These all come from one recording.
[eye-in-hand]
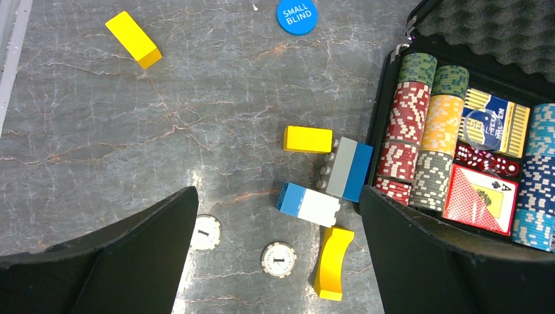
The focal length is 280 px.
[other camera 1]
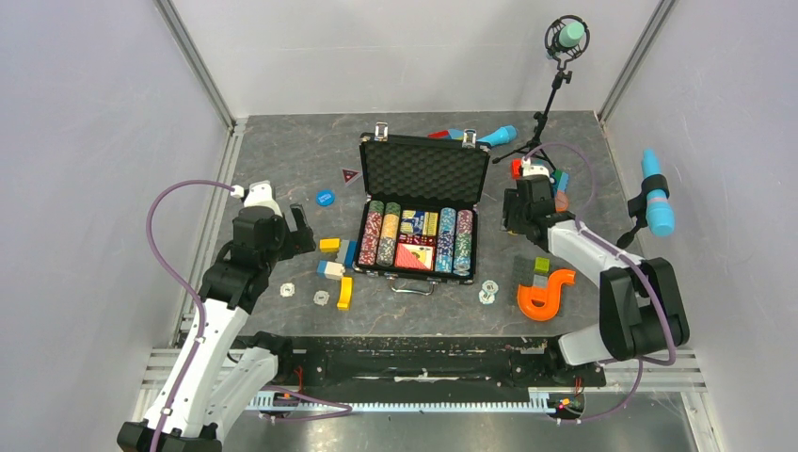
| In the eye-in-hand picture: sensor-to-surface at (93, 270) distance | 6.6 cm |
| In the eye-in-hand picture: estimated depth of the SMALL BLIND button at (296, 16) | 33.9 cm |
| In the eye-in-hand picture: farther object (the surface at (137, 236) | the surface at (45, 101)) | the surface at (45, 101) |
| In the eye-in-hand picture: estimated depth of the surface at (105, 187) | 29.6 cm |
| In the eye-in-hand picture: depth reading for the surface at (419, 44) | 32.1 cm |
